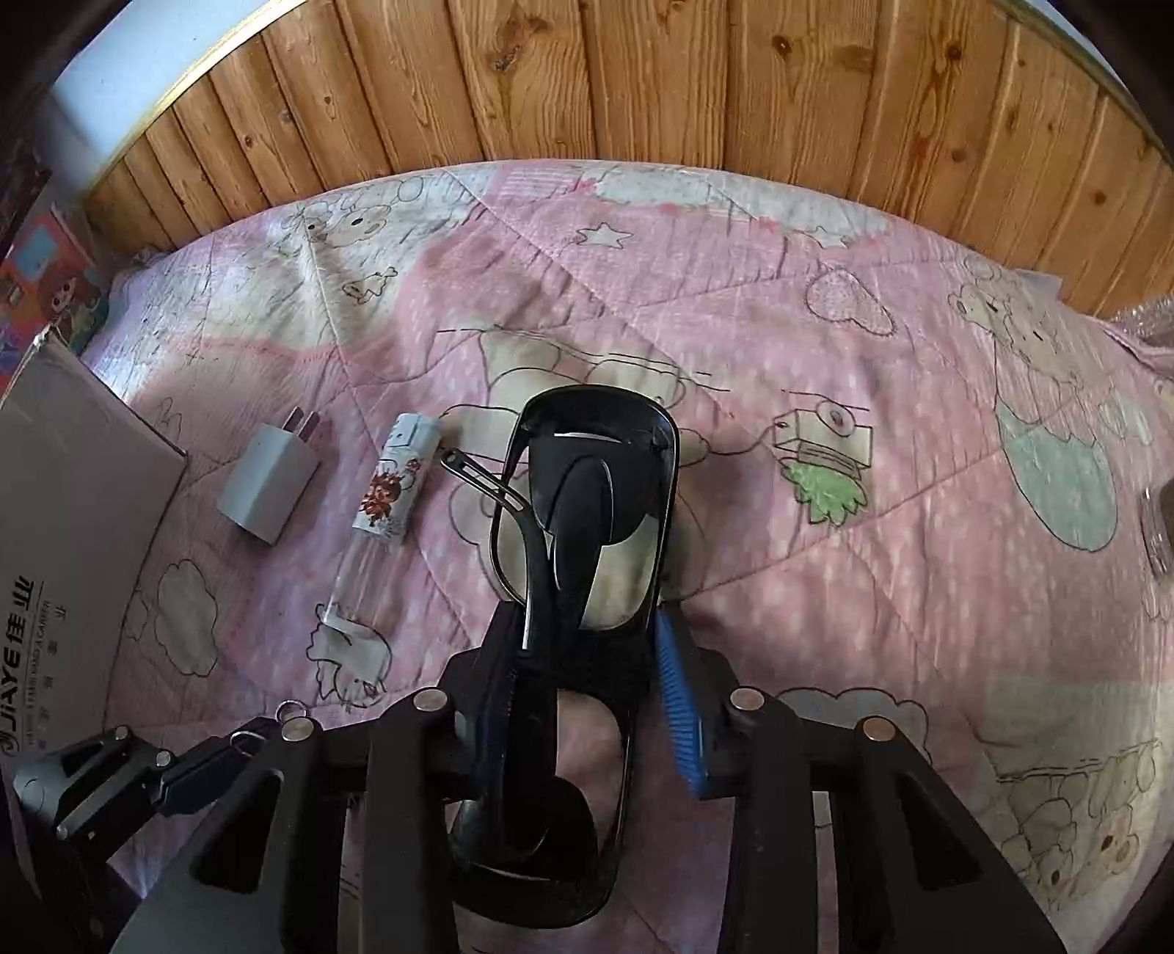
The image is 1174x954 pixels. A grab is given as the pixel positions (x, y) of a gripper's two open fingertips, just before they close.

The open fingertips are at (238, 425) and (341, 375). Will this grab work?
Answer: No

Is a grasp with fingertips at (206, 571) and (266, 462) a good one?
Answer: No

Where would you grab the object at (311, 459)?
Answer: [[241, 547], [305, 431]]

